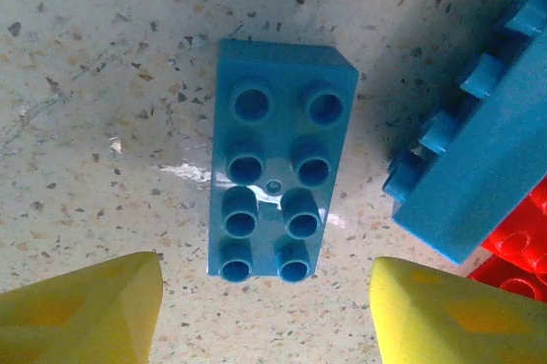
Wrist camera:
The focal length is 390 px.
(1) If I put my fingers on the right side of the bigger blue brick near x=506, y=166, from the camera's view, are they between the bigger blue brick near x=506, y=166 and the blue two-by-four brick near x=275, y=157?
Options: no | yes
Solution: no
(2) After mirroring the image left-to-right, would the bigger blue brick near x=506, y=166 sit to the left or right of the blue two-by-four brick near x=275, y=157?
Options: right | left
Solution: left
